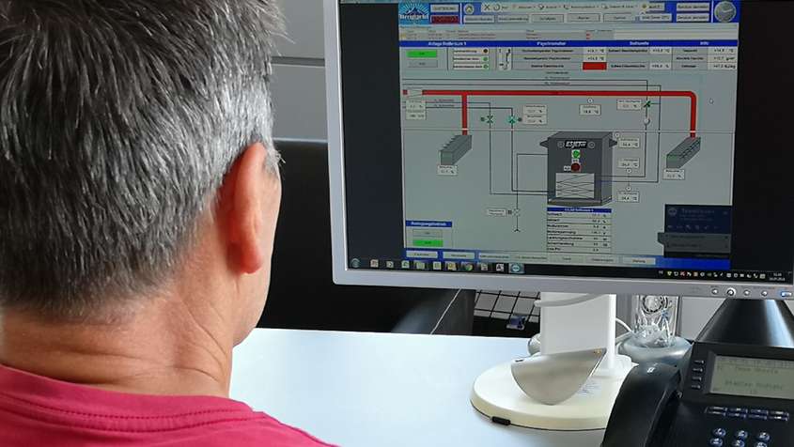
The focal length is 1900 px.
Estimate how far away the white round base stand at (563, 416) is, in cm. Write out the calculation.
Edge pixels: (470, 400), (619, 391)
Physical size ≈ 16.7 cm
Size in the image = √((619 − 470)² + (400 − 391)²) = 149 px
Distance = focal length × physical size / size in the image = 1900 × 16.7 / 149 = 213.0 cm
